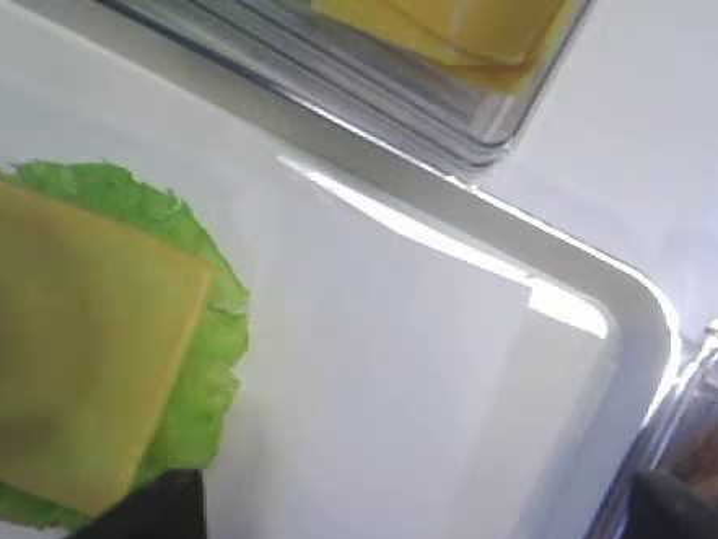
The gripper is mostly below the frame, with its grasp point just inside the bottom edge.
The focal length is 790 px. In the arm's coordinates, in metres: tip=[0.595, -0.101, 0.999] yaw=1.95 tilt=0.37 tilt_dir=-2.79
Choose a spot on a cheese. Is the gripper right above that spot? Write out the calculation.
Cheese: pixel (48, 318)
Where the gripper would land: (409, 431)
Offset right in the image ~ -0.107 m
Offset up in the image ~ 0.037 m
Image right, in the arm's axes = (cos(yaw), sin(yaw)) = (cos(1.95), sin(1.95)) = (-0.370, 0.929)
Image up, in the arm's axes = (-sin(yaw), cos(yaw)) = (-0.929, -0.370)
Move = offset right * image right + offset up * image up = -0.107 * (-0.370, 0.929) + 0.037 * (-0.929, -0.370) = (0.005, -0.113) m
Target = tip + move = (0.595, -0.101) + (0.005, -0.113) = (0.600, -0.214) m
Length of the move = sqrt(0.005**2 + (-0.113)**2) = 0.113 m
Lined up (within 0.02 m)? 0.113 >= 0.02, so no
